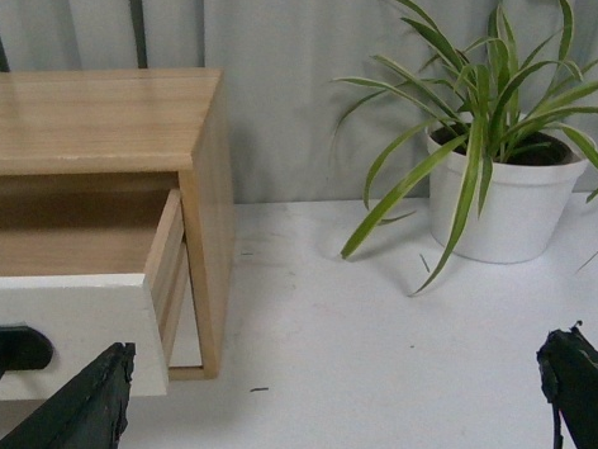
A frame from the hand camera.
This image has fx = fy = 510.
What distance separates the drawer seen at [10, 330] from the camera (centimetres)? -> 23.2 centimetres
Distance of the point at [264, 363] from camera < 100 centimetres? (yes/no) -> Yes
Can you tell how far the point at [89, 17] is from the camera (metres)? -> 0.546 metres
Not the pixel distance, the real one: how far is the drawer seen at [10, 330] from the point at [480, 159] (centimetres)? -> 44.0 centimetres
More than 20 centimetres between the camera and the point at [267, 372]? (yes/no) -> Yes
